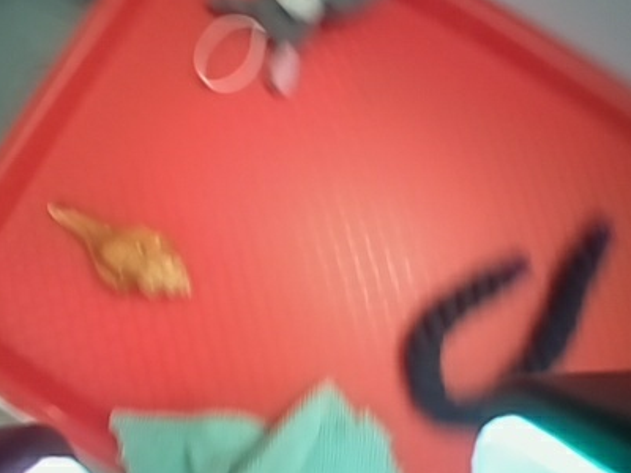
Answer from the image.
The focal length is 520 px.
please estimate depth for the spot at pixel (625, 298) Approximately 28.5cm.
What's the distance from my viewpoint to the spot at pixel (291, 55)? Approximately 27.5cm.
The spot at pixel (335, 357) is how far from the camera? Approximately 26.3cm.
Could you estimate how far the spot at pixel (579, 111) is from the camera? Approximately 29.4cm.
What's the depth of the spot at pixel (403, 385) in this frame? Approximately 26.6cm.
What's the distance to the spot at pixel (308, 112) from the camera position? Approximately 27.7cm.
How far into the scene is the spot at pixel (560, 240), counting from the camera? Approximately 28.5cm.
